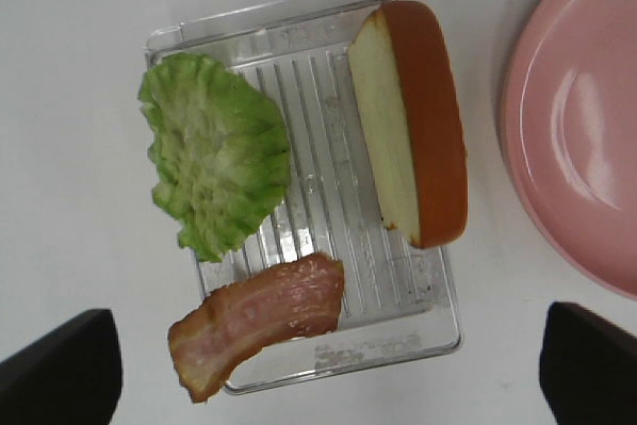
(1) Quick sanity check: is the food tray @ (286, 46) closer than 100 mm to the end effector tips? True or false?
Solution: False
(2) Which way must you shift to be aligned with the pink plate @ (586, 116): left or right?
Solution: Right
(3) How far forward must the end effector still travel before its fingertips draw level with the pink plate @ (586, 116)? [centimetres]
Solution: ~20.5 cm
